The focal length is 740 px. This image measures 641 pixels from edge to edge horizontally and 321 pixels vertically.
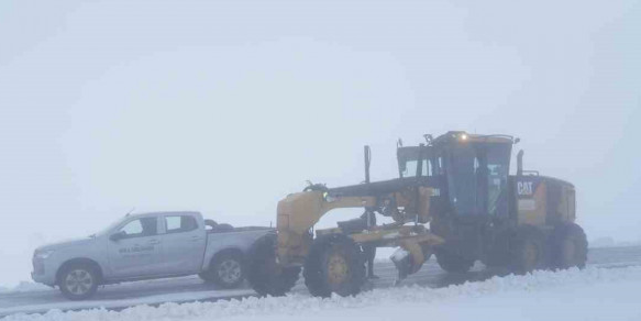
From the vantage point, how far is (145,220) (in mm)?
17308

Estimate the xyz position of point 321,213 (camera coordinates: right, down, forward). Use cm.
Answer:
(3, 110, 1513)

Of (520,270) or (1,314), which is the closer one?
(1,314)

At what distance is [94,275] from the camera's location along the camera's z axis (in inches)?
646

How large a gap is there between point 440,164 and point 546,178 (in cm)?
386

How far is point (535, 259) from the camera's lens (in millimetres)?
17639

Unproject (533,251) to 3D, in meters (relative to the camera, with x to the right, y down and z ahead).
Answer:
(5.20, 2.21, 17.63)

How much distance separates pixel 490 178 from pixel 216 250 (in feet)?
22.3

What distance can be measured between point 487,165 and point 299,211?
5283 mm

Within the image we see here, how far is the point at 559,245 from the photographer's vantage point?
18.3 meters

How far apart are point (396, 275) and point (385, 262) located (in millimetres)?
5223

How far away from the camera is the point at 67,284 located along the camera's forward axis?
16.2 meters

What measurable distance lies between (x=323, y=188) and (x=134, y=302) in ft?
14.7

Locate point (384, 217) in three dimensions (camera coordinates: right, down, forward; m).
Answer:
(1.42, 1.26, 16.33)

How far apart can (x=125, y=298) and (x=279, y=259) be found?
3.61 metres

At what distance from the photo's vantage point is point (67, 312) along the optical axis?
13.1 meters

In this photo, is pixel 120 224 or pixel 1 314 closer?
pixel 1 314

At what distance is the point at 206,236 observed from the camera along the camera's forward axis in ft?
57.0

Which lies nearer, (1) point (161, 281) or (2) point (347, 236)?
(2) point (347, 236)

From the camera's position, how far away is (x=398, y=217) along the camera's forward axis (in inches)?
633

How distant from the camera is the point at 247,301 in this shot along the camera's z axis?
43.8ft
